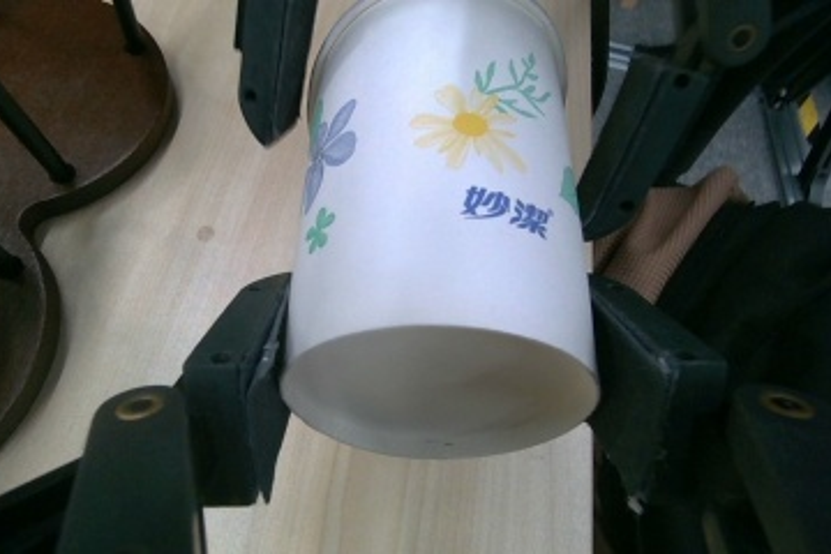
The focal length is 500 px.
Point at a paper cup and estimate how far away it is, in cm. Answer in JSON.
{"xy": [439, 370], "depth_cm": 6.8}
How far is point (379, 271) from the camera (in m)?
0.065
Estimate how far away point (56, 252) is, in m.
0.175
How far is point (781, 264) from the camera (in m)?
0.244
